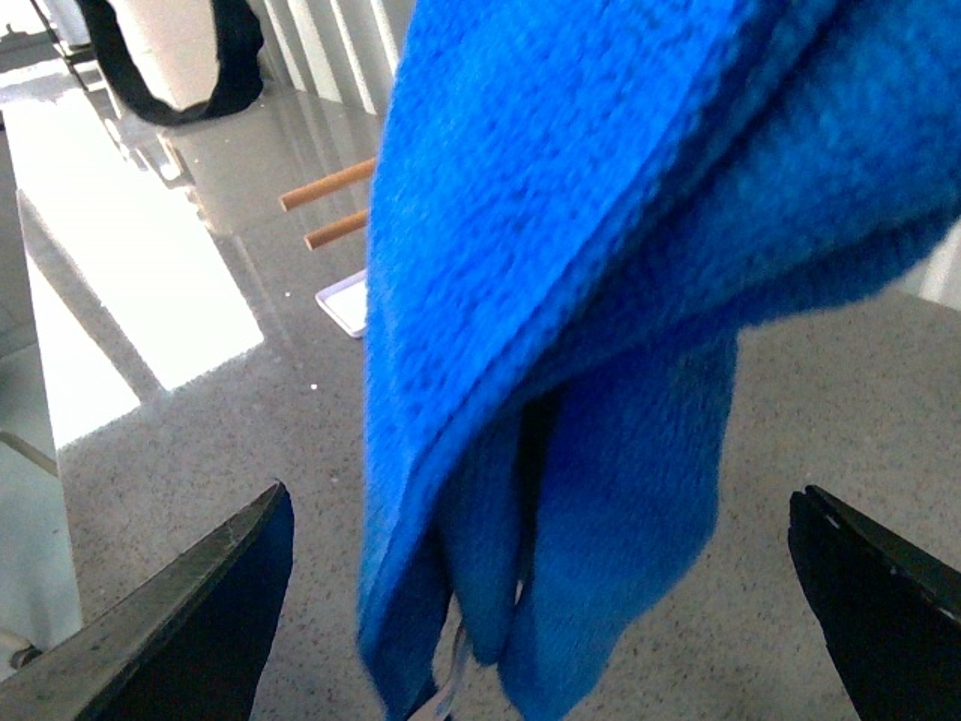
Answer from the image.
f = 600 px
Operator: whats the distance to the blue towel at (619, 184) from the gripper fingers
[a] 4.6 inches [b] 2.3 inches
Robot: b
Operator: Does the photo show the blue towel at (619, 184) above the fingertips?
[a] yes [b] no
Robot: a
